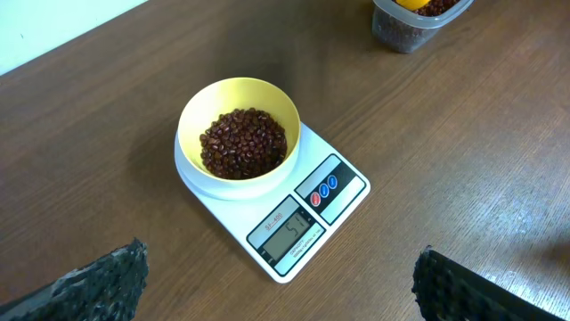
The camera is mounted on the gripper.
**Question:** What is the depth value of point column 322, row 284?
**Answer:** 30.1cm.

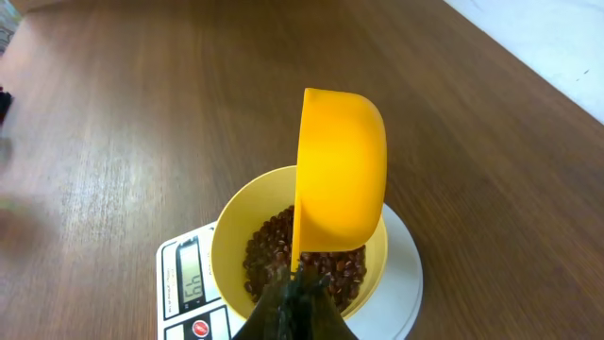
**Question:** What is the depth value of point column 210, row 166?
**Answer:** 36.3cm.

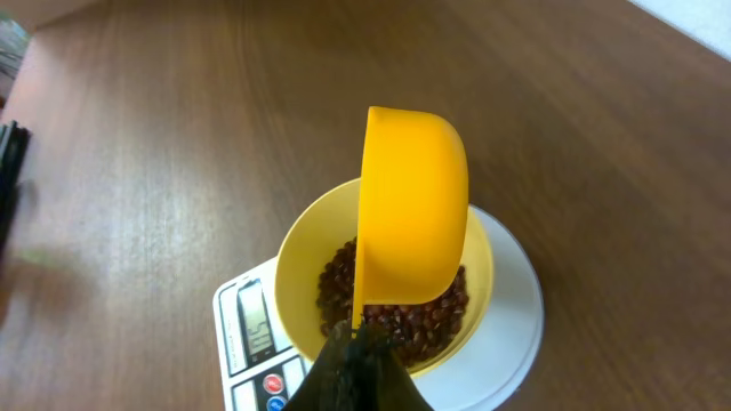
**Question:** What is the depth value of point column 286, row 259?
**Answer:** 22.0cm.

